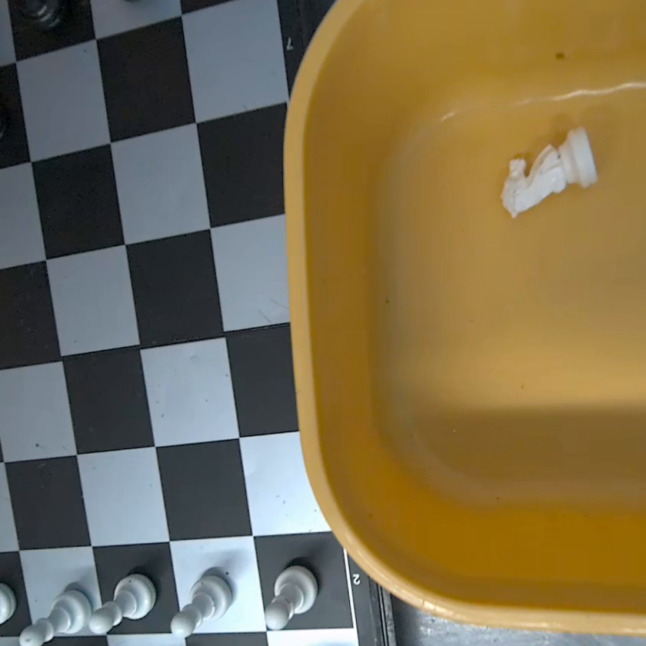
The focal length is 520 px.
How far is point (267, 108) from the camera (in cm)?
18.2
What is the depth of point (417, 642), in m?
0.210
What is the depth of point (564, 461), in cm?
18.9
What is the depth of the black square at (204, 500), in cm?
18.8
